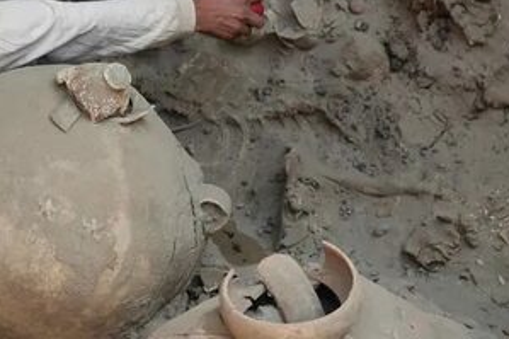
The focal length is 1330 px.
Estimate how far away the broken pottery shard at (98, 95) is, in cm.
318.6
